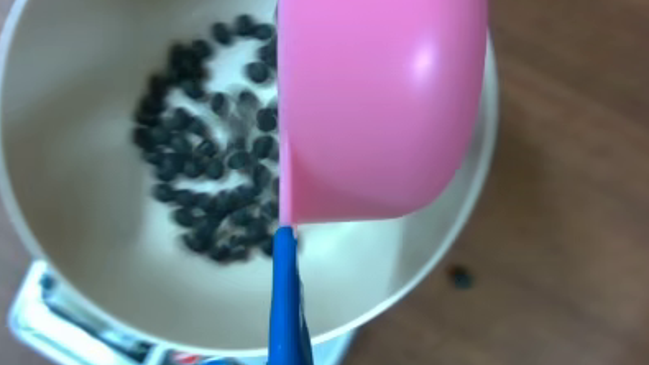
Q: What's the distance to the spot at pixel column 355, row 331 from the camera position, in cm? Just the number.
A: 26.6
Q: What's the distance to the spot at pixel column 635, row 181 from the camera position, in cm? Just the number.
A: 27.1
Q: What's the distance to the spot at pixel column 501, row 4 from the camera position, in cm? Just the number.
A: 28.4
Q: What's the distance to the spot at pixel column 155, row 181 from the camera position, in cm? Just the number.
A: 22.9
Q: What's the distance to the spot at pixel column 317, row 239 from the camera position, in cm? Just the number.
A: 22.8
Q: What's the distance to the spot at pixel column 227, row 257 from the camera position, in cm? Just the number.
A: 22.6
